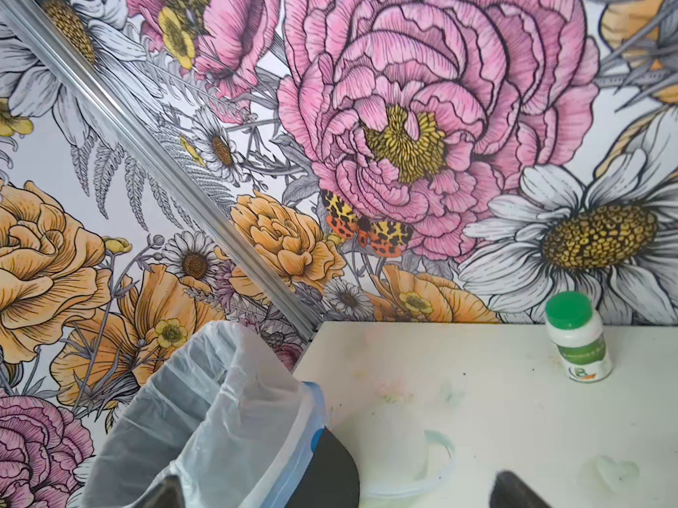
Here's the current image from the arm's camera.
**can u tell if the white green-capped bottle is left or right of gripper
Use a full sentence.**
The lateral correction needed for the white green-capped bottle is to the right.

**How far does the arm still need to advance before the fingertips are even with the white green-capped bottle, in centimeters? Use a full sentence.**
The fingertips would draw even with the white green-capped bottle after a forward move of 23.1 cm.

